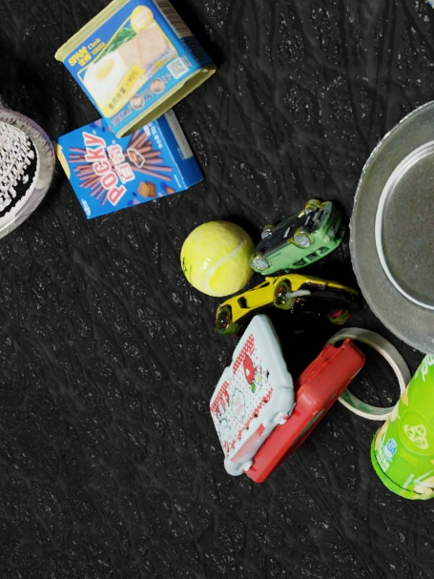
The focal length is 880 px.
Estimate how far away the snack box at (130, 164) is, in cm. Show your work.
Opposite edges: (67, 177), (187, 141)
Real span ~ 11.6 cm
Span in the image = sqrt((187 - 67)**2 + (177 - 141)**2) = 125 px
Depth = focal length * real span / span in the image = 880 * 11.6 / 125 = 81.7 cm
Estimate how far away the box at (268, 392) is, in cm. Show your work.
Opposite edges: (331, 344), (229, 474)
Real span ~ 14.2 cm
Span in the image = sqrt((331 - 229)**2 + (474 - 344)**2) = 165 px
Depth = focal length * real span / span in the image = 880 * 14.2 / 165 = 75.7 cm
